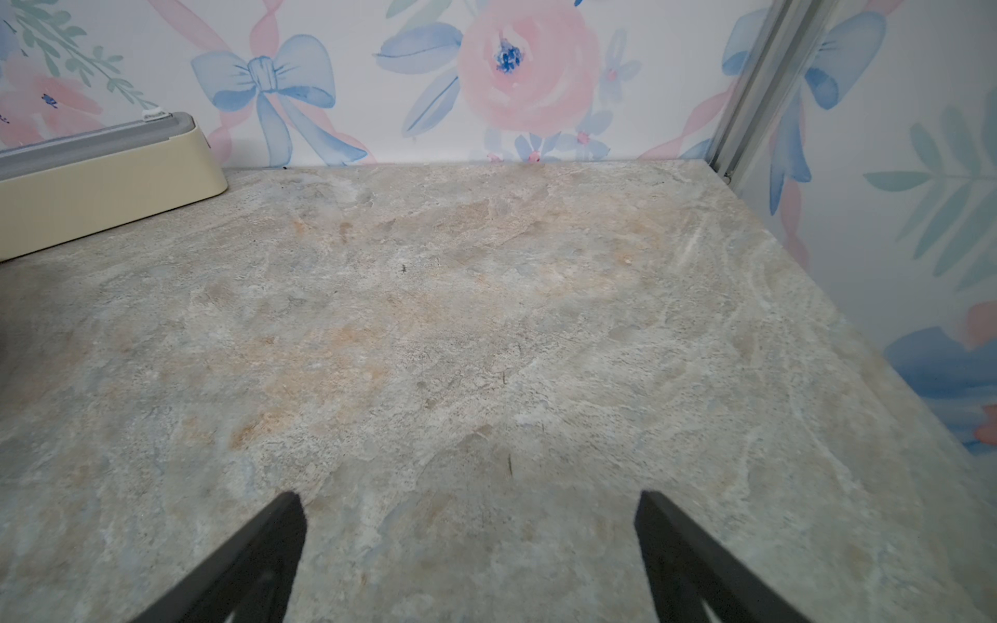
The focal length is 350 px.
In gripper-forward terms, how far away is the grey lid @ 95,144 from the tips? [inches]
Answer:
10 inches
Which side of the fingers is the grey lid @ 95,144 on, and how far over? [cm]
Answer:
Left 34 centimeters
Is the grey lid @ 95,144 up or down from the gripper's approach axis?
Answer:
Up
